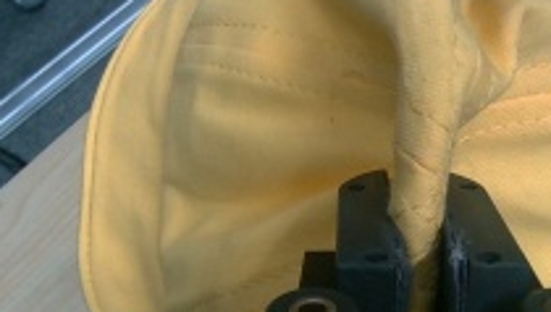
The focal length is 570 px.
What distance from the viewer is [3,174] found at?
124.5 centimetres

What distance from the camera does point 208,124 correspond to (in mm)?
154

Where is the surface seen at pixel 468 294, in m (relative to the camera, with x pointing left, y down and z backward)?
(-0.027, 0.019, -0.075)

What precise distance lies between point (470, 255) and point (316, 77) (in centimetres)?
7.4

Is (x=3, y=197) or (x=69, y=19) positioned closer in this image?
(x=3, y=197)

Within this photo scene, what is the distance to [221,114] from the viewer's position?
0.153 metres

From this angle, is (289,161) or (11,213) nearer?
(289,161)

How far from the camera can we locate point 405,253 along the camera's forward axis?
0.085m

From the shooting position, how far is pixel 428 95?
8.7cm

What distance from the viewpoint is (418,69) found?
0.289 ft

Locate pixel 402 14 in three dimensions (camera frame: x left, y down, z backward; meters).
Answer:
(-0.021, -0.023, -0.094)

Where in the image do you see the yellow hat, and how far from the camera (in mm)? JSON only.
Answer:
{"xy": [324, 124], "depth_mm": 142}

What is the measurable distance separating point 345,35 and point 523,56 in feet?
0.150

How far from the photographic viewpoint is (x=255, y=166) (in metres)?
0.149

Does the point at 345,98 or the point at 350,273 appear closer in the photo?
the point at 350,273

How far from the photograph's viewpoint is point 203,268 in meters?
0.149

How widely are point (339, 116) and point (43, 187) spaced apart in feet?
1.301

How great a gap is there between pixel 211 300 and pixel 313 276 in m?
0.064
